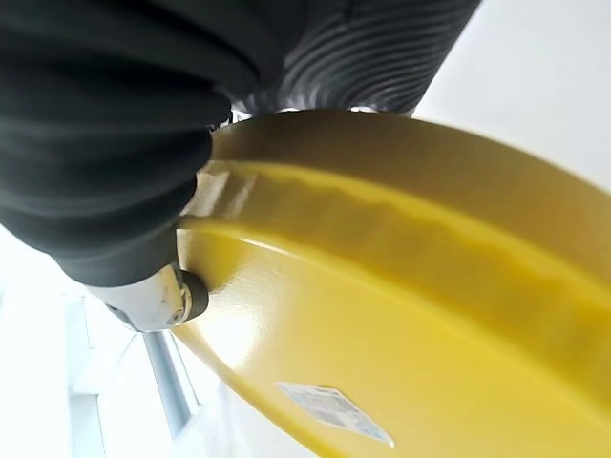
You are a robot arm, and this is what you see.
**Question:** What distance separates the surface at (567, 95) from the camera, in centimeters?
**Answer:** 17.6 cm

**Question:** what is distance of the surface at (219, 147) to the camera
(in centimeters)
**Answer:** 8.3 cm

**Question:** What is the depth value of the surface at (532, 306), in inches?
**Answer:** 1.9 in

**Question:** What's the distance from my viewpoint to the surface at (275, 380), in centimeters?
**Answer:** 18.3 cm

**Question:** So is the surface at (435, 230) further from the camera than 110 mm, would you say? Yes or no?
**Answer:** no

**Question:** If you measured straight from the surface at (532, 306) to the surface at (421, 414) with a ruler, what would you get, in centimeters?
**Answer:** 10.3 cm

